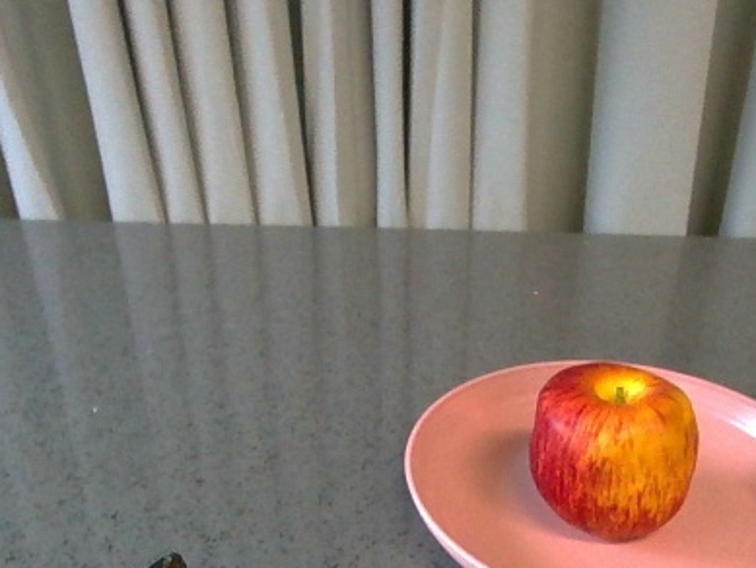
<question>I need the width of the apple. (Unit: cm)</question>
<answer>About 6.6 cm</answer>
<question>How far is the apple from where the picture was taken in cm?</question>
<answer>About 29.5 cm</answer>
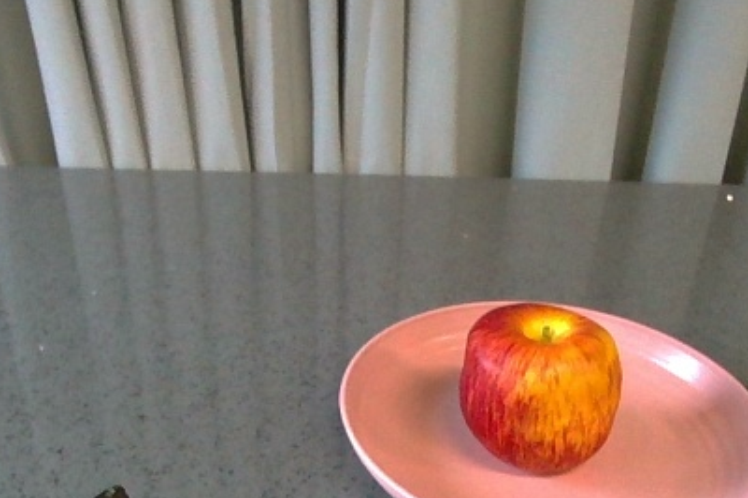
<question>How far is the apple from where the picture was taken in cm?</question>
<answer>About 29.6 cm</answer>
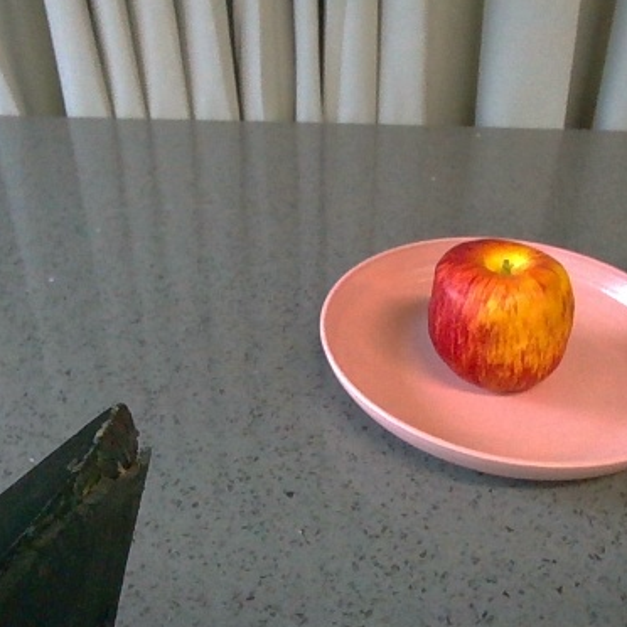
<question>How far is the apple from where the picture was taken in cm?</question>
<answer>About 29.6 cm</answer>
